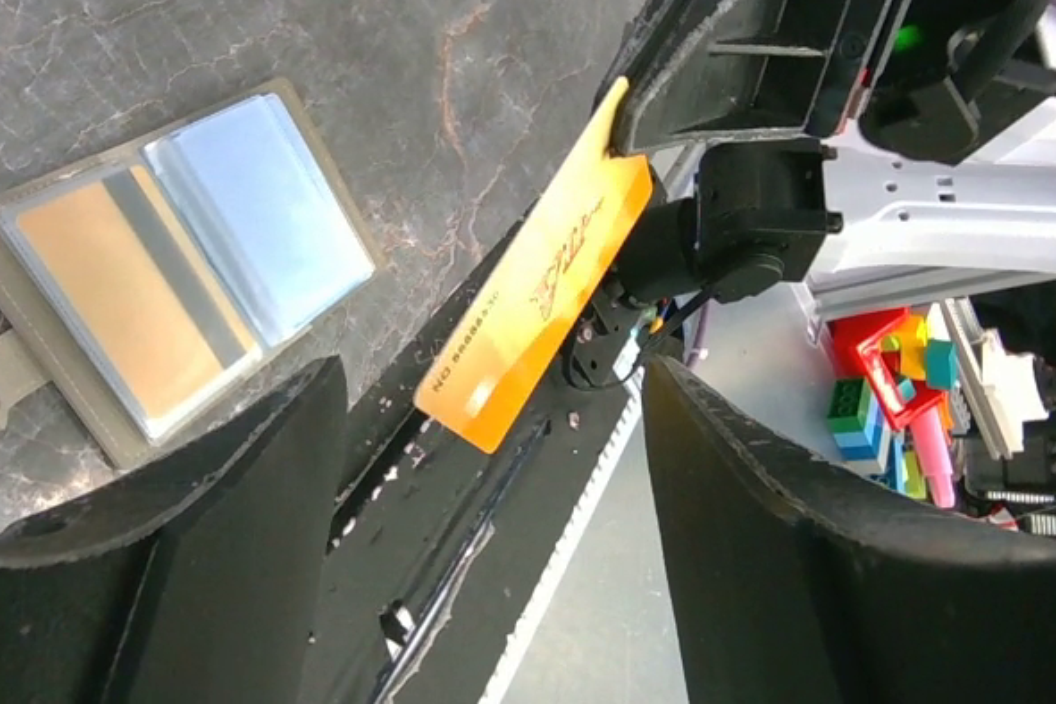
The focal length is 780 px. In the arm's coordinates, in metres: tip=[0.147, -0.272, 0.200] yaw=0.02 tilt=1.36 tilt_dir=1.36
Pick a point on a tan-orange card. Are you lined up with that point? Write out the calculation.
Tan-orange card: at (494, 360)
Going straight down, the gripper lands at: (109, 471)
Gap right in the picture ≈ 0.017 m
Gap up in the picture ≈ 0.009 m
Picture right, in the arm's axes = (cos(yaw), sin(yaw)) = (cos(0.02), sin(0.02)) = (1.000, 0.020)
Picture up, in the arm's axes = (-sin(yaw), cos(yaw)) = (-0.020, 1.000)
Move = gap right × picture right + gap up × picture up = 0.017 × (1.000, 0.020) + 0.009 × (-0.020, 1.000) = (0.017, 0.009) m
Goal = tip + move = (0.147, -0.272) + (0.017, 0.009) = (0.164, -0.263) m
Distance to move = √(0.017² + 0.009²) = 0.019 m
Lined up (within 0.02 m)? 0.019 < 0.02, so yes
